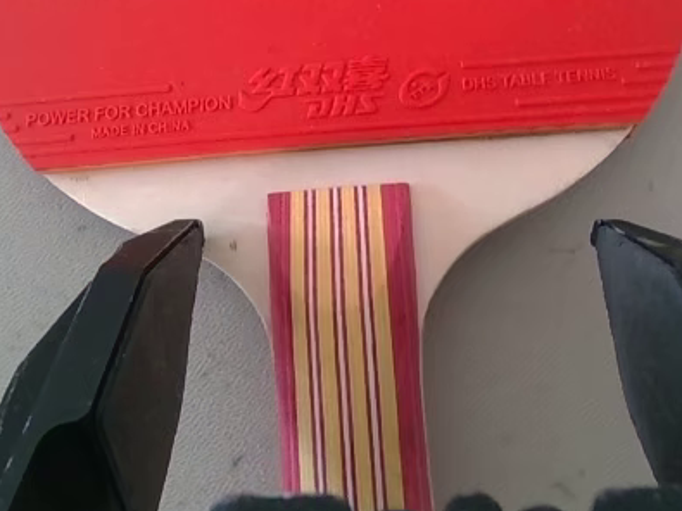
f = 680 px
Input: Of the spot at [378, 453] and the spot at [95, 470], which is a longer way from the camera?
Output: The spot at [378, 453]
Input: what's the real distance the spot at [145, 121] to the spot at [16, 121]
Output: ~2.6 centimetres
Input: What's the straight distance from the spot at [617, 428] over to the spot at [95, 470]?
Output: ~9.9 centimetres
Input: I want to know how far the spot at [16, 121] is from the camera.
Output: ~13.3 centimetres
